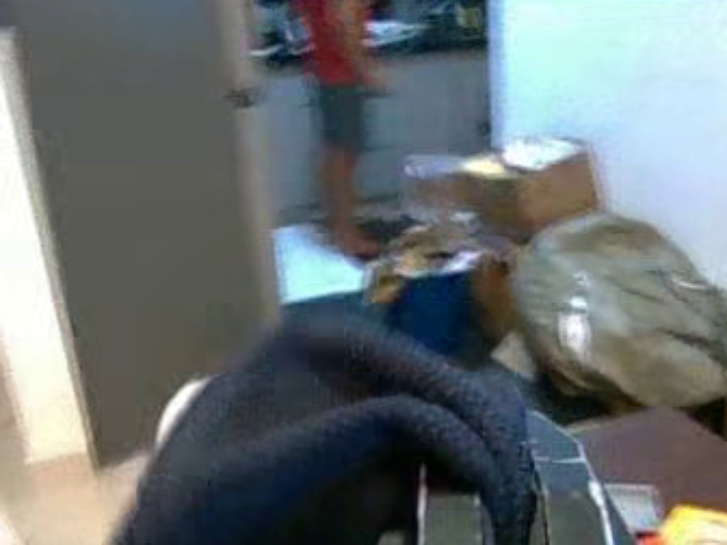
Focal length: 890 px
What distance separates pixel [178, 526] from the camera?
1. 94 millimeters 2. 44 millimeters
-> 1. 94 millimeters
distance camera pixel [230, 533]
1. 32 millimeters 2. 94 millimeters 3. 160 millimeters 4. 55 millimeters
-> 2. 94 millimeters
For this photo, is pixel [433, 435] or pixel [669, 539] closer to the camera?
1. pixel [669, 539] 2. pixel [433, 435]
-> 2. pixel [433, 435]
